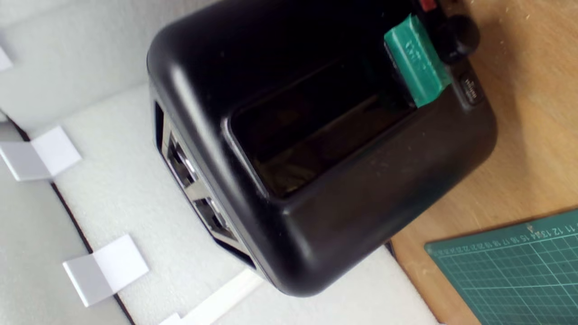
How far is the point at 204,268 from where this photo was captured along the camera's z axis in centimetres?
54.4

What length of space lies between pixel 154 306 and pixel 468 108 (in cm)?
49.1

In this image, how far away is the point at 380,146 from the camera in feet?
0.751

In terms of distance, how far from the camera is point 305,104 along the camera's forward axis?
21.8 cm

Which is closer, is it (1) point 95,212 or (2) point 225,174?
(2) point 225,174

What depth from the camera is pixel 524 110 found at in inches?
10.97

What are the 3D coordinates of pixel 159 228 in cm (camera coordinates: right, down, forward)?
(-19.4, 9.4, 54.7)

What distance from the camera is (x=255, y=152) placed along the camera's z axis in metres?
0.204

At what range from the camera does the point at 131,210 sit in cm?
54.5

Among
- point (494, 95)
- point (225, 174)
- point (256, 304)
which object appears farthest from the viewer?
point (256, 304)

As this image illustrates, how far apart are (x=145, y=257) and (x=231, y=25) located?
428 mm

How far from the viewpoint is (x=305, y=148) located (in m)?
0.214

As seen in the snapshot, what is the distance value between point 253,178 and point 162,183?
0.405 metres

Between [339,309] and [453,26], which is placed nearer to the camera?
[453,26]

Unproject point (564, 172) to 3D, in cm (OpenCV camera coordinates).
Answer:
(23.2, 0.2, 27.1)

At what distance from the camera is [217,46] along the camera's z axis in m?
0.208

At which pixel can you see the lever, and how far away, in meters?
(417, 63), 0.223 meters

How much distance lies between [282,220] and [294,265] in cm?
3.1
